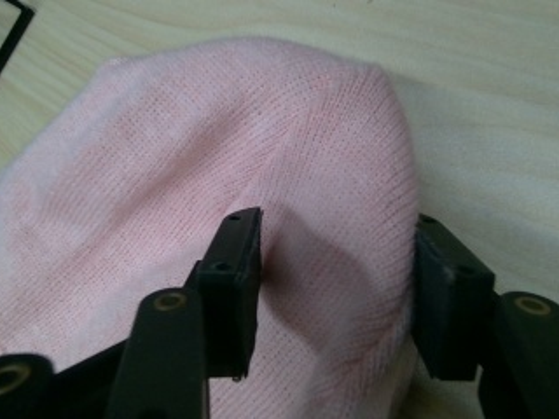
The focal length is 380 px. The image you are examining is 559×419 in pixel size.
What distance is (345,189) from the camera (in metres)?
0.089

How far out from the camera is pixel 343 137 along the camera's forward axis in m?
0.093

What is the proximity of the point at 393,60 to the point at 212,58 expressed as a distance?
64mm

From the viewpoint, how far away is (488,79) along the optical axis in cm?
12.1

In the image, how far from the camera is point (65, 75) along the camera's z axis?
20.4cm

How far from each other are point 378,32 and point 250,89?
6.2cm

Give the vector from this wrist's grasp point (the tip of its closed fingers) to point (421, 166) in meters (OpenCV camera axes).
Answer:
(0.035, -0.021, 0.012)

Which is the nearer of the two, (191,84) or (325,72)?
(325,72)

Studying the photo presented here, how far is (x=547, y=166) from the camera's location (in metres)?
0.110

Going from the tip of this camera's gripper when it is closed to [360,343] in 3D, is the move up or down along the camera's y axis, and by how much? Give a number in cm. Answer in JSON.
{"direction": "down", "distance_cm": 2.2}

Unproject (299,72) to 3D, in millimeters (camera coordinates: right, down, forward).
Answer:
(6, -37, 102)

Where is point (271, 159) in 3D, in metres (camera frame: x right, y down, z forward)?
(-0.002, -0.014, 0.105)

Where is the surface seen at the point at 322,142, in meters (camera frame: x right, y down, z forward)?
(0.011, -0.017, 0.095)

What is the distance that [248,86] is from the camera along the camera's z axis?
11.0cm

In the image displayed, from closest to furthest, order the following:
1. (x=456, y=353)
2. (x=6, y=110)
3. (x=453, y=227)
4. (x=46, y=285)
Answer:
(x=456, y=353) < (x=453, y=227) < (x=46, y=285) < (x=6, y=110)

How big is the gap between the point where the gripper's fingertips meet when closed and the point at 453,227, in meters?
0.043

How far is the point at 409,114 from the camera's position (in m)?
0.129

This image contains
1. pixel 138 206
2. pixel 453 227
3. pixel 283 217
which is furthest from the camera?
pixel 138 206

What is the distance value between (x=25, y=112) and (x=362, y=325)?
219 mm

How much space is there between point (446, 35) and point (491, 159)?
4.7 cm

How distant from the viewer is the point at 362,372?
80mm

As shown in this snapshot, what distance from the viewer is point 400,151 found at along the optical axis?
9.0 centimetres

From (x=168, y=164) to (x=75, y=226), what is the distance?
0.056 meters

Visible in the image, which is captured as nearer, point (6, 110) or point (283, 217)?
point (283, 217)

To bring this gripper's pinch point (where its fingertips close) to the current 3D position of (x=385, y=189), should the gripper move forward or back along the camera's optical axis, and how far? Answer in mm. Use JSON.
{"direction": "back", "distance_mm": 25}

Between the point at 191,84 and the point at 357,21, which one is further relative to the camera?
the point at 357,21

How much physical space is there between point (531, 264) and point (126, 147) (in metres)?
0.135
